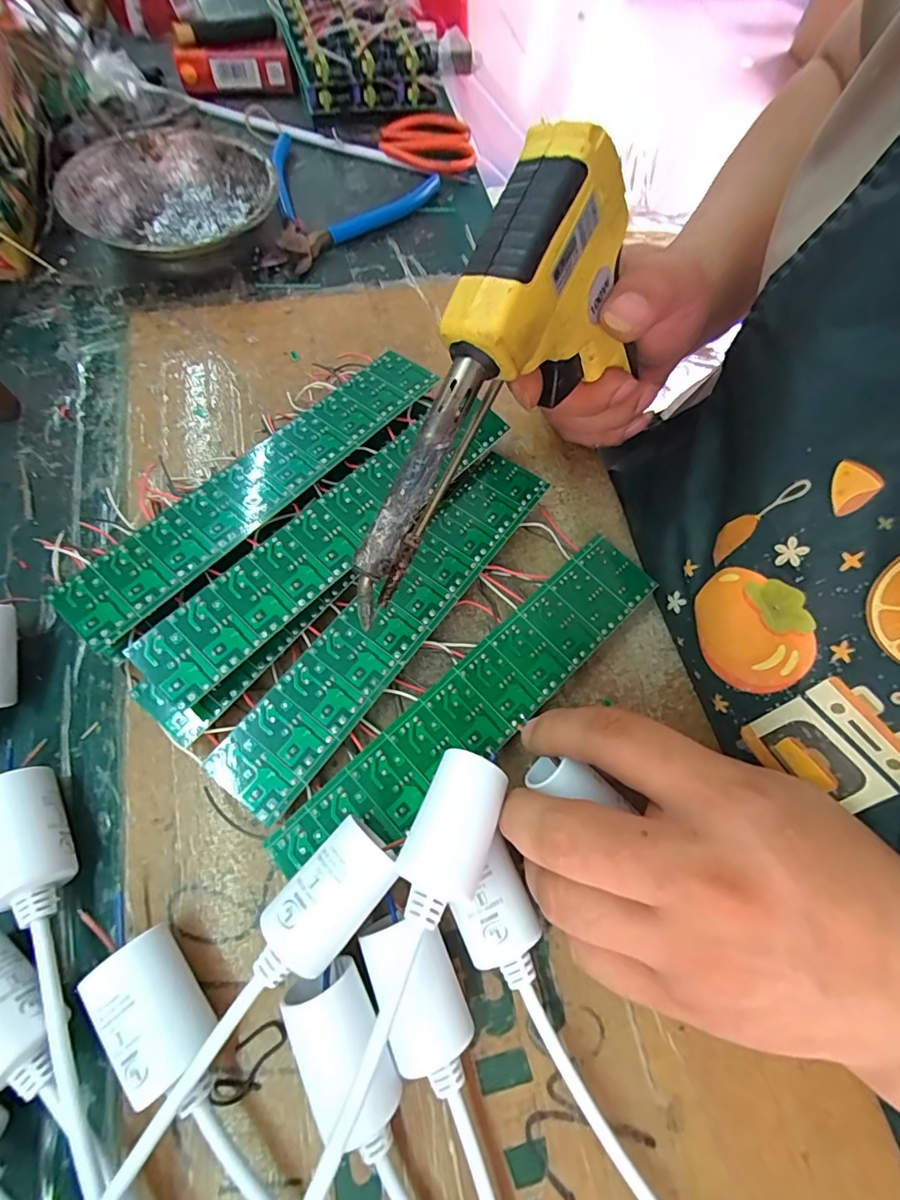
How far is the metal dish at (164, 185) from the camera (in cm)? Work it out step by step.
Edges: (53, 201), (276, 186)
True size ≈ 14.5 cm
Size in the image = √((276 - 53)² + (201 - 186)²) = 224 px
Focal length ≈ 500 px
Distance = focal length × true size / size in the image = 500 × 14.5 / 224 = 32.4 cm
